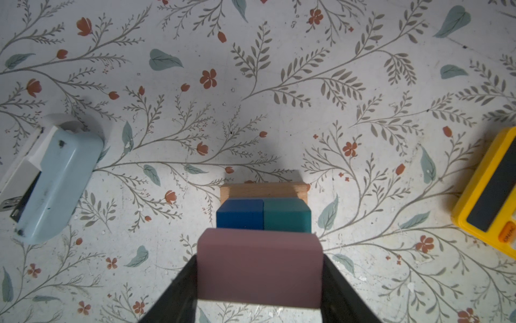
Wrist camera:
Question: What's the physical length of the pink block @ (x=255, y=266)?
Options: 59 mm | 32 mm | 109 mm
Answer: 59 mm

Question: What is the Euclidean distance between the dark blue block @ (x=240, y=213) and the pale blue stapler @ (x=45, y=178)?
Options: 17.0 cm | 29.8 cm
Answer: 17.0 cm

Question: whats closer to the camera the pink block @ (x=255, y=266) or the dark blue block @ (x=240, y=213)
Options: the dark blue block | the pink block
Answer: the pink block

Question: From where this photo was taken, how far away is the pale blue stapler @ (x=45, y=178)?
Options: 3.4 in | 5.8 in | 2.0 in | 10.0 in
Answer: 5.8 in

